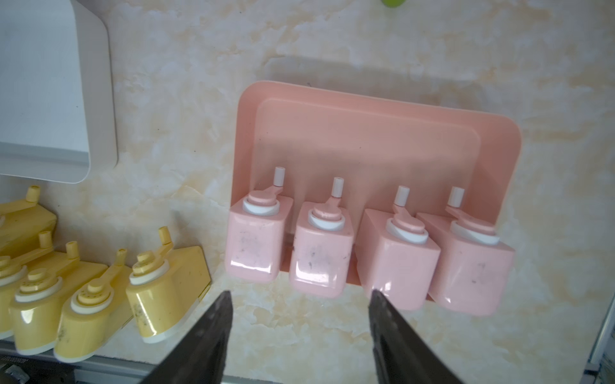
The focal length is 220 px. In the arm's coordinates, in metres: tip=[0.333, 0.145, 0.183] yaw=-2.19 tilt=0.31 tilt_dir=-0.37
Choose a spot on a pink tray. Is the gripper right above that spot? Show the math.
Pink tray: pixel (381, 143)
Going straight down, the gripper lands at: (310, 225)
Offset right in the image ≈ 0.076 m
Offset up in the image ≈ 0.070 m
Image right, in the arm's axes = (cos(yaw), sin(yaw)) = (cos(-2.19), sin(-2.19)) = (-0.580, -0.814)
Image up, in the arm's axes = (-sin(yaw), cos(yaw)) = (0.814, -0.580)
Move = offset right × image right + offset up × image up = 0.076 × (-0.580, -0.814) + 0.070 × (0.814, -0.580) = (0.013, -0.102) m
Target = tip + move = (0.333, 0.145) + (0.013, -0.102) = (0.346, 0.043) m
Length of the move = √(0.013² + (-0.102)²) = 0.103 m
Lined up (within 0.02 m)? 0.103 ≥ 0.02, so no
